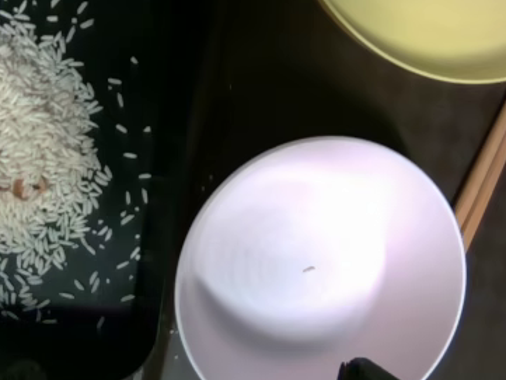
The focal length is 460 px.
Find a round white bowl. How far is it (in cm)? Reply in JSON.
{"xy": [321, 268], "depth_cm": 22.4}
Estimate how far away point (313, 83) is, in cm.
21.4
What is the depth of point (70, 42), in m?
0.20
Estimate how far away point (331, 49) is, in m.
0.21
